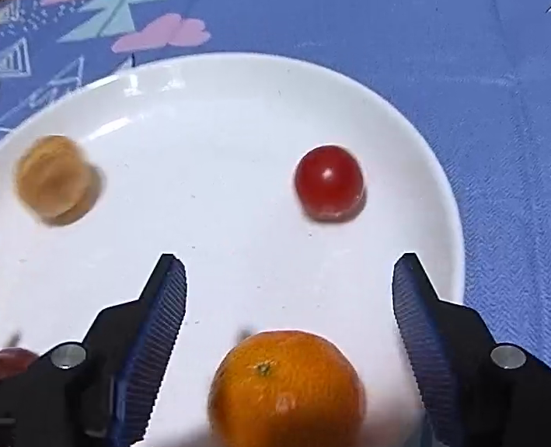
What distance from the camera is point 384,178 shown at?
0.674 ft

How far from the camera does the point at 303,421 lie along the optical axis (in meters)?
0.13

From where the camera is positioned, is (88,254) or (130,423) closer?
(130,423)

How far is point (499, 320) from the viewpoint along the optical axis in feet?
0.58

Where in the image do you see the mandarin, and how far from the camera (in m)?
[287,400], 0.128 m

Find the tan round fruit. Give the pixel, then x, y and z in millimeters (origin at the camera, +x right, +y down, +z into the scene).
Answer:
(56,189), at (-108, -14, 219)

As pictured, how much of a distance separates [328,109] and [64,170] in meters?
0.14

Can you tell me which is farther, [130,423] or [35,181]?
[35,181]

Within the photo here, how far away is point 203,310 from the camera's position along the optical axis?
19.9 centimetres

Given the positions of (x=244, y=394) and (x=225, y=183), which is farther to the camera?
(x=225, y=183)

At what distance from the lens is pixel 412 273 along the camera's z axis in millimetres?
109

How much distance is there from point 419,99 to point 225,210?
12.8 cm

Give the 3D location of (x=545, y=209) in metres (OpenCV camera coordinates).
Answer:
(0.127, -0.002, 0.201)

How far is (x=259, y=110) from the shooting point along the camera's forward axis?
0.832ft

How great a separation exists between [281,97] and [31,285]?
16.5 centimetres

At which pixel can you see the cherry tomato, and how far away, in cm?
[329,183], 19.6 cm

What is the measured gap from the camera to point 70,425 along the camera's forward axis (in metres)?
0.07

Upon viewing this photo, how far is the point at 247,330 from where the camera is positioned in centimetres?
18.9

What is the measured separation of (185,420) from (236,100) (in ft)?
0.56

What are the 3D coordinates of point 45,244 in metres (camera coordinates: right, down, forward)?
(-0.122, 0.015, 0.235)

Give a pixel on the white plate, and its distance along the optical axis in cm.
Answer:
(211,112), 26.3 cm
